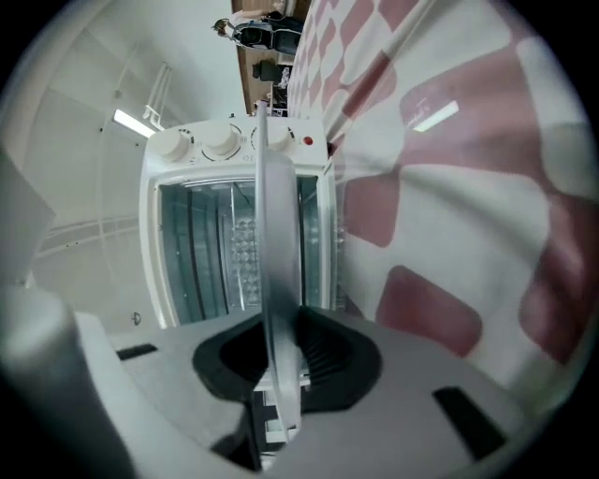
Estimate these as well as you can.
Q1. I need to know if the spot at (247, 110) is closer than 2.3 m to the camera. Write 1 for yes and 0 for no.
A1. 0

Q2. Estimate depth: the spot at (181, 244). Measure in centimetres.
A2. 20.0 cm.

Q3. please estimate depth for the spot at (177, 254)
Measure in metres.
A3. 0.188 m.

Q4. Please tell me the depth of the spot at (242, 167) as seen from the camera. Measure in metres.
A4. 0.155 m.

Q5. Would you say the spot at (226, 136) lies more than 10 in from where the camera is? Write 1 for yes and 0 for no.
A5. 0

